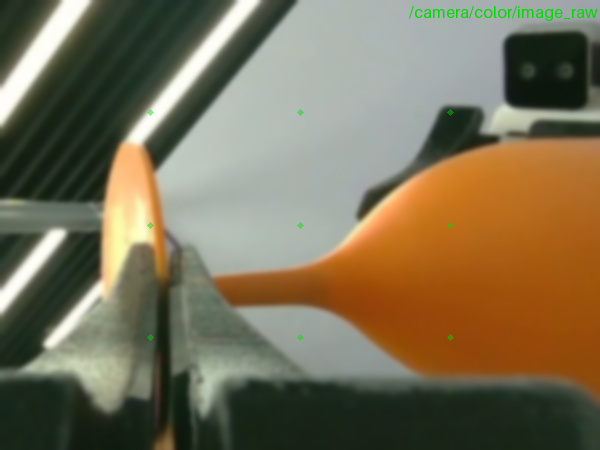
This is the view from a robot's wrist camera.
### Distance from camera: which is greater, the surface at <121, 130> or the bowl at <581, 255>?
the surface at <121, 130>

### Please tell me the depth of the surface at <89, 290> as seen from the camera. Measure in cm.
373.7 cm

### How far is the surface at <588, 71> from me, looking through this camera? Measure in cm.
35.4 cm

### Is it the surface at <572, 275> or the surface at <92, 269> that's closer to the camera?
the surface at <572, 275>

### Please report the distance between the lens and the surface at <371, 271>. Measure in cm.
16.9 cm

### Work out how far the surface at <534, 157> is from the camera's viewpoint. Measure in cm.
18.2 cm

